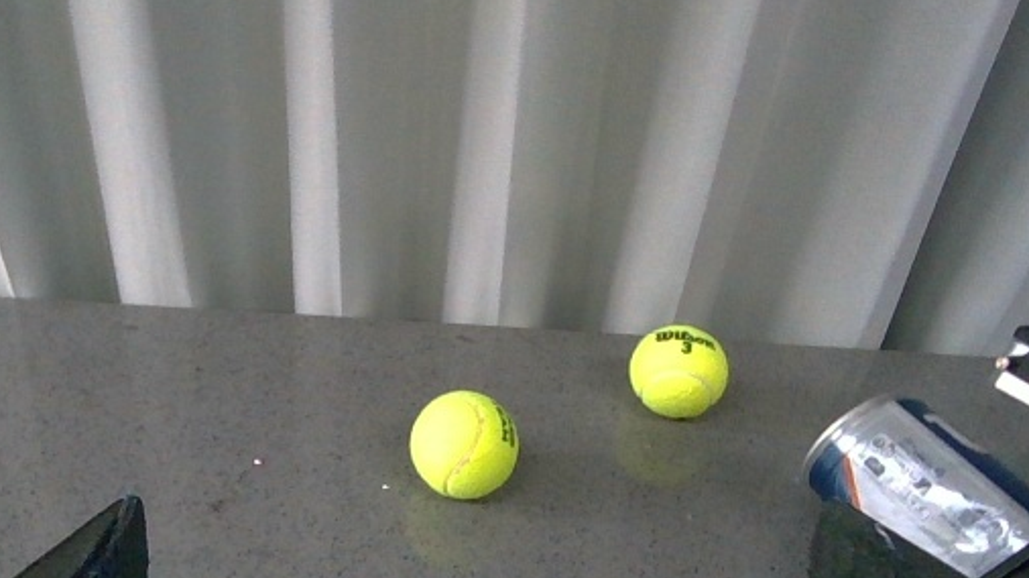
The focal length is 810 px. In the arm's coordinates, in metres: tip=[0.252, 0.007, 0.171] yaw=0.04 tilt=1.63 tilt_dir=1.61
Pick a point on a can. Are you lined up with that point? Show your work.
Can: at (889, 456)
Going straight down, the gripper lands: below the picture
Error right in the picture ≈ 0.230 m
Error up in the picture ≈ 0.239 m
Picture right, in the arm's axes = (cos(yaw), sin(yaw)) = (cos(0.04), sin(0.04)) = (0.999, 0.040)
Picture up, in the arm's axes = (-sin(yaw), cos(yaw)) = (-0.040, 0.999)
Move = error right × picture right + error up × picture up = 0.230 × (0.999, 0.040) + 0.239 × (-0.040, 0.999) = (0.220, 0.248) m
New position = tip + move = (0.252, 0.007) + (0.220, 0.248) = (0.472, 0.255) m
Distance to move = √(0.220² + 0.248²) = 0.332 m
Lined up (within 0.02 m)? 0.332 ≥ 0.02, so no
